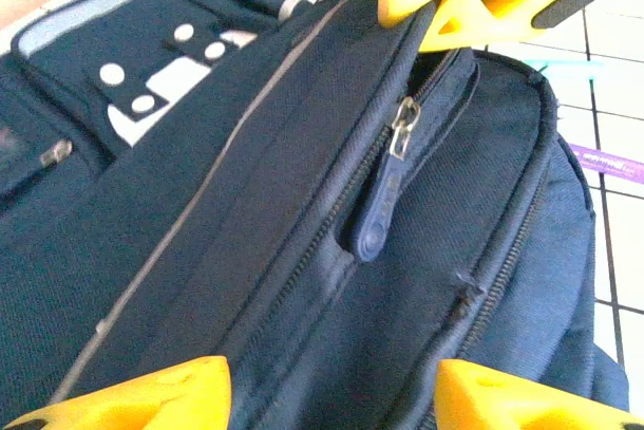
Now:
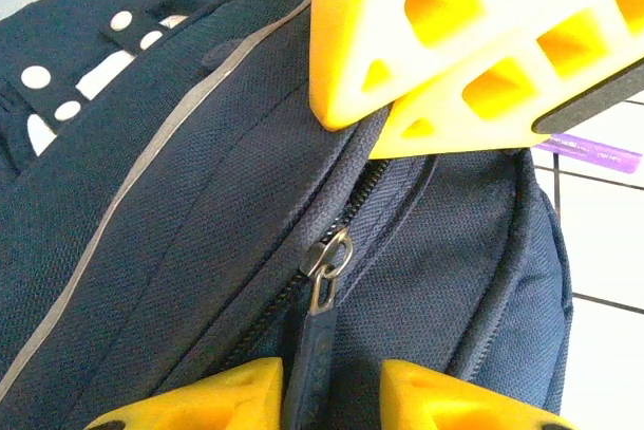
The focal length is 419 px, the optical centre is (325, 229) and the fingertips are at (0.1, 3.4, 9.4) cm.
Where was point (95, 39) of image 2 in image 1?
[160, 47]
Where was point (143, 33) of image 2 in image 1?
[206, 43]
